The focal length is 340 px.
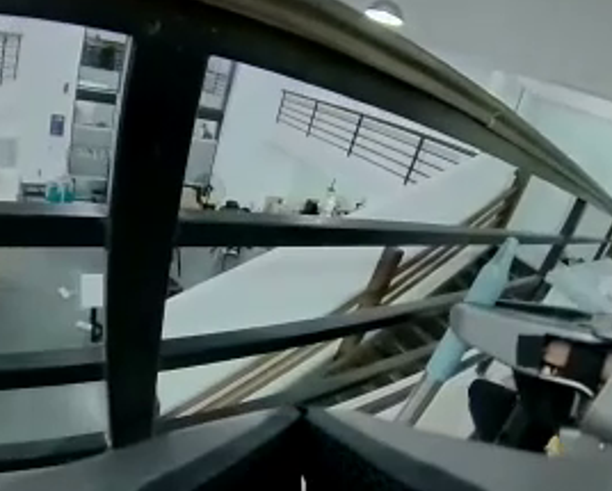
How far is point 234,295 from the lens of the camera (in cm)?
223.6

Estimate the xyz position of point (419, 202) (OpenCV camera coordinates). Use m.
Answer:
(1.060, -0.405, 3.148)

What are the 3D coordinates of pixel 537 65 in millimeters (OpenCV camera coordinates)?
(3088, -2373, 3802)

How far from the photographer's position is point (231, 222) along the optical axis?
338mm

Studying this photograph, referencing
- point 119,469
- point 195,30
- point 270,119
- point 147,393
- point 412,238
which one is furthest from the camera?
point 270,119

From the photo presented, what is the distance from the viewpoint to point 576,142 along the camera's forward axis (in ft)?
14.03

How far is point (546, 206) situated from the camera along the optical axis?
157.04 inches

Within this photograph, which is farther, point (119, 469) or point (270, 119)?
point (270, 119)

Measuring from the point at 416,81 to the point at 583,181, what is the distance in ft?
2.90

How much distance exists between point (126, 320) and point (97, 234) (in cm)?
10.0

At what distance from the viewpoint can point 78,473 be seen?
2.34 inches

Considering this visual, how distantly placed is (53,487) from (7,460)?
19.77 inches

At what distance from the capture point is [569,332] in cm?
16.6

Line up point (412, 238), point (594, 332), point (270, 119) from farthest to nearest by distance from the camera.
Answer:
point (270, 119)
point (412, 238)
point (594, 332)

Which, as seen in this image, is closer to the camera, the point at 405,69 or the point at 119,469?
the point at 119,469

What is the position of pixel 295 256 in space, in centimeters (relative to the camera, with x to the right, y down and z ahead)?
(-7.5, 8.5, 254.5)

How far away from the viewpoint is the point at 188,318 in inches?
81.11

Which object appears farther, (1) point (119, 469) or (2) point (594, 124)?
(2) point (594, 124)

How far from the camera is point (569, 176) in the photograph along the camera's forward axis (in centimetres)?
78.1

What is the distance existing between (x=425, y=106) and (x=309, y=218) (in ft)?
0.63

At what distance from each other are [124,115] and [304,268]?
2384 mm

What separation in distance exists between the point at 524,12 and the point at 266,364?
4796 mm

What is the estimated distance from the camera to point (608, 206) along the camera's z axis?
125.0cm
